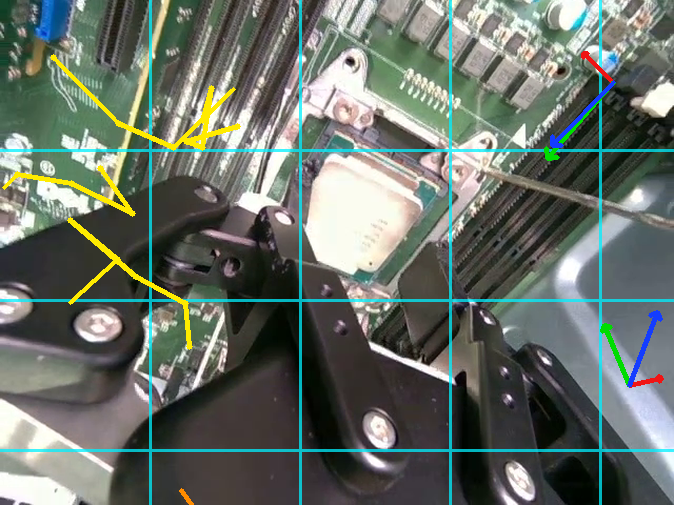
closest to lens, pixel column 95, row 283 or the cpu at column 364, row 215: pixel column 95, row 283
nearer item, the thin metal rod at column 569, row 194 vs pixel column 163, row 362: thin metal rod at column 569, row 194
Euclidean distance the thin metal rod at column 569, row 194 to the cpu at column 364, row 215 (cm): 7
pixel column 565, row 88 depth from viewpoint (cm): 14
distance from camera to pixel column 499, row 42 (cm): 13
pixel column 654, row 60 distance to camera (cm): 13
